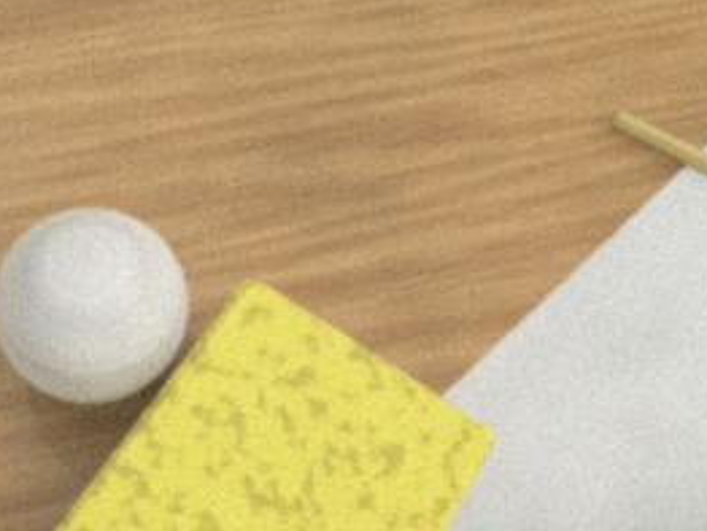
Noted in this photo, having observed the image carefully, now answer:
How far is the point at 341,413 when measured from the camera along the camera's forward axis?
191 millimetres

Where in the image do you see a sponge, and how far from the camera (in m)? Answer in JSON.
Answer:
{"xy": [238, 524], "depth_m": 0.176}

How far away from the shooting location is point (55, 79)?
25.3 centimetres

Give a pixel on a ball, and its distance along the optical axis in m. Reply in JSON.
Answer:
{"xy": [90, 305], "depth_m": 0.181}

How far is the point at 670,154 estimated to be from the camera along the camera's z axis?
278 mm

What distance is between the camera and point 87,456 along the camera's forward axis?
8.18 inches

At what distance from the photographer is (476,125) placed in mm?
273

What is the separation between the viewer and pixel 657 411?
24.3cm

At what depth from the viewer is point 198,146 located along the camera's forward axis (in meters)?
0.252
